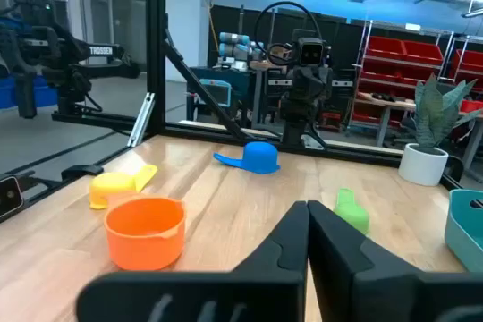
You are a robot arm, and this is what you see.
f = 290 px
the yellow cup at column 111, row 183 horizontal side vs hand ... left
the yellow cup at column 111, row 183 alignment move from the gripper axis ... left 24.7 centimeters / down 11.8 centimeters
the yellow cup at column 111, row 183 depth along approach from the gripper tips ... 27.9 centimeters
